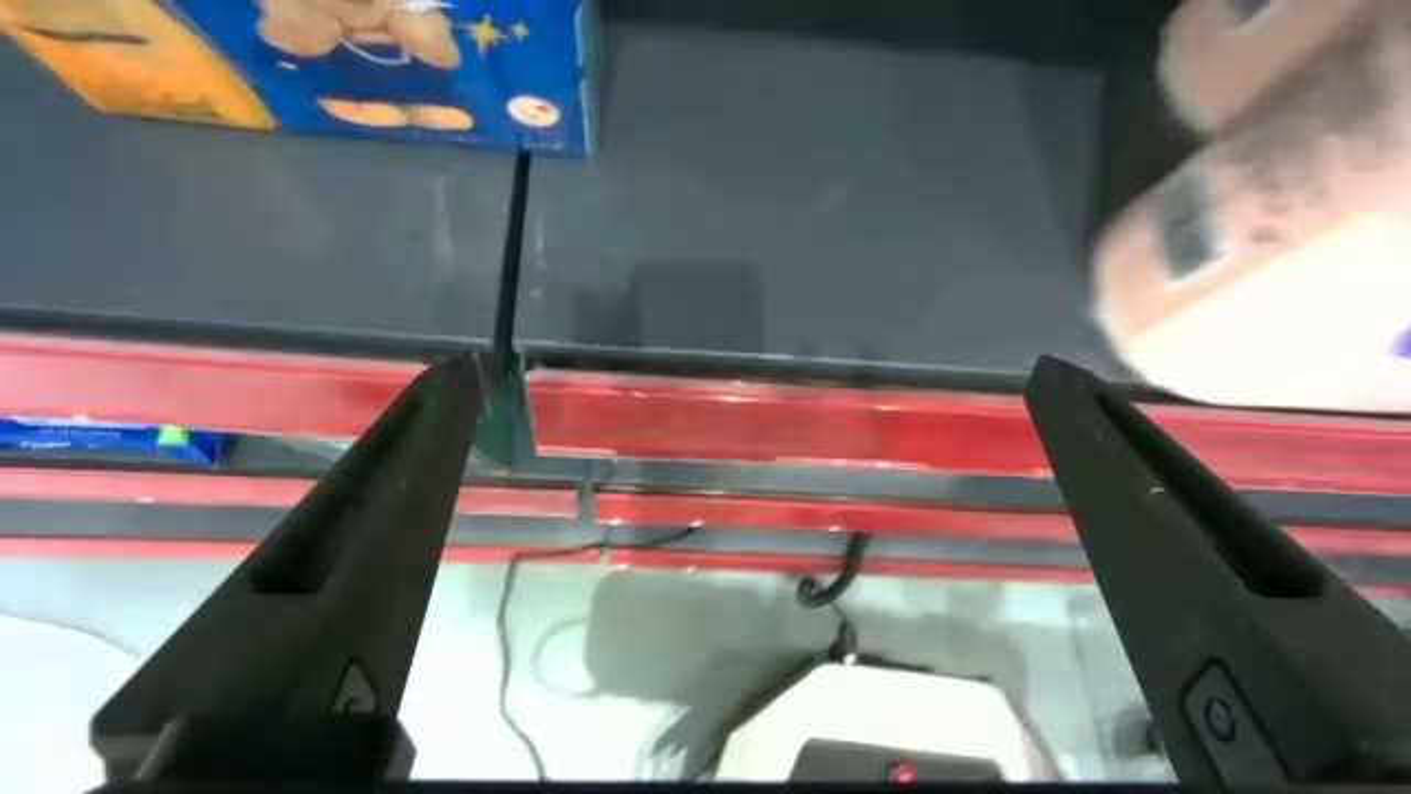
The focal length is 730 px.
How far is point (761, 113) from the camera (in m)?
0.273
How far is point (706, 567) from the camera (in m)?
1.088
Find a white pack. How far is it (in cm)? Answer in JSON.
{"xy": [1279, 243], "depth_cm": 19.4}
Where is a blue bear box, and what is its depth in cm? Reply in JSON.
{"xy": [331, 56], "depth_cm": 20.8}
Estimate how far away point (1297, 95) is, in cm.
18.4
